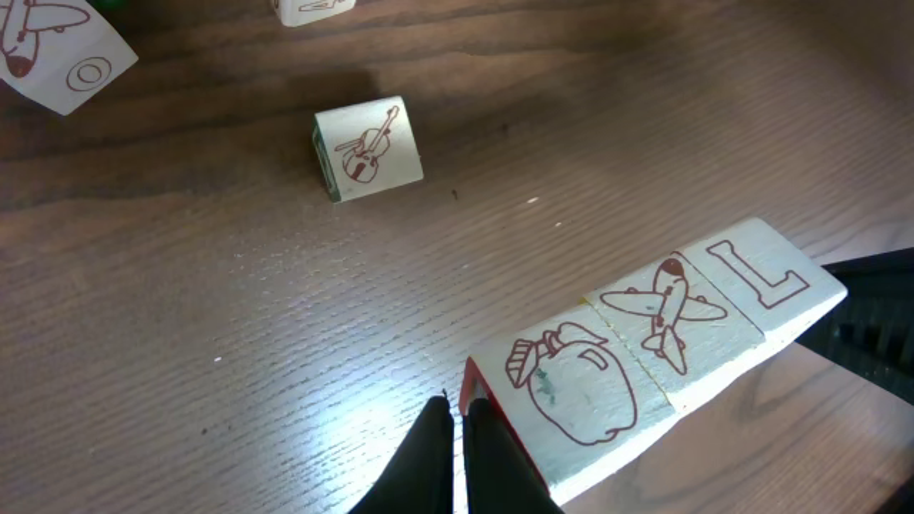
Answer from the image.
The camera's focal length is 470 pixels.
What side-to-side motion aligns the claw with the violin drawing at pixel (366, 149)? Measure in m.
Maybe 0.031 metres to the left.
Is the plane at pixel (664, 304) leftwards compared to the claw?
No.
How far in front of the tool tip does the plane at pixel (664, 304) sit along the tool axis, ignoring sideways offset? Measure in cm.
1.7 centimetres in the pointing direction.
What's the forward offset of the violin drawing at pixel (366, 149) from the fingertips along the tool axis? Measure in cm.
8.6 centimetres more.
